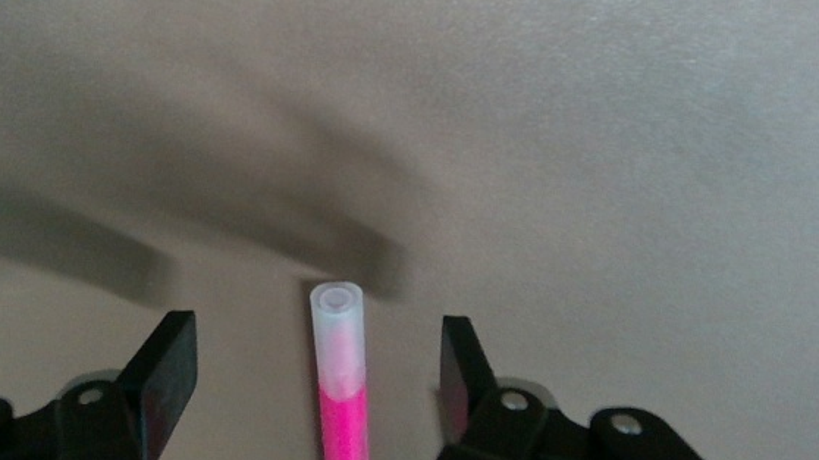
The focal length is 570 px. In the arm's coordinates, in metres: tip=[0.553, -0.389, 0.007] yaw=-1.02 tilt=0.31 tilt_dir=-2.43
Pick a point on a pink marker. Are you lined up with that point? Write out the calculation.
Pink marker: at (342, 374)
Going straight down, the gripper lands at: (318, 345)
Offset right in the image ≈ 0.007 m
Offset up in the image ≈ -0.011 m
Image right, in the arm's axes = (cos(yaw), sin(yaw)) = (cos(-1.02), sin(-1.02)) = (0.523, -0.852)
Image up, in the arm's axes = (-sin(yaw), cos(yaw)) = (0.852, 0.523)
Move = offset right × image right + offset up × image up = 0.007 × (0.523, -0.852) + (-0.011) × (0.852, 0.523) = (-0.006, -0.012) m
New position = tip + move = (0.553, -0.389) + (-0.006, -0.012) = (0.547, -0.401) m
Distance to move = √((-0.006)² + (-0.012)²) = 0.013 m
Lined up (within 0.02 m)? 0.013 < 0.02, so yes
